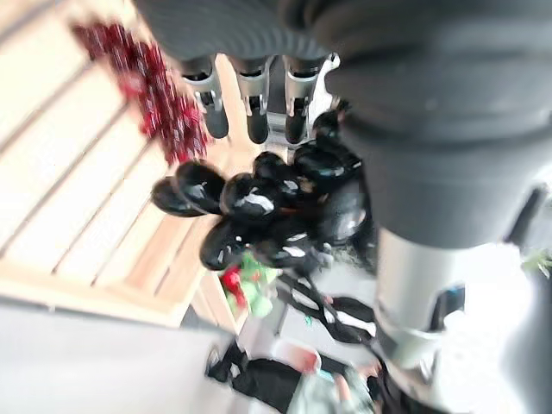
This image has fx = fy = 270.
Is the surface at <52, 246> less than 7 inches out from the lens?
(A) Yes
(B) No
B
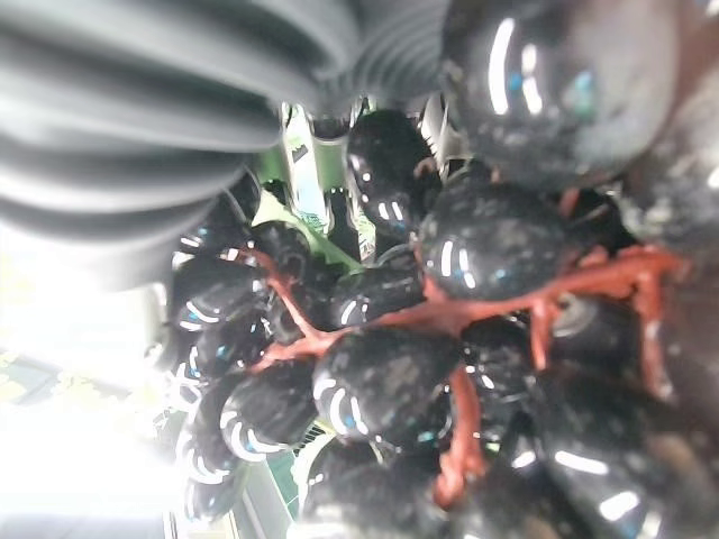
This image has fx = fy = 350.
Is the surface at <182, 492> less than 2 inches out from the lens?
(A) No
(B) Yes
A
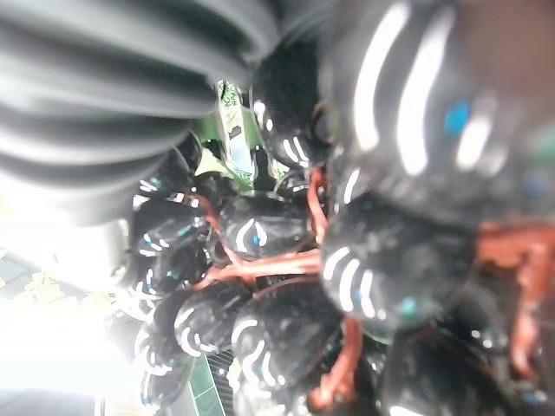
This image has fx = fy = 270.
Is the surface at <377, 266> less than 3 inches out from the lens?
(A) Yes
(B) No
A
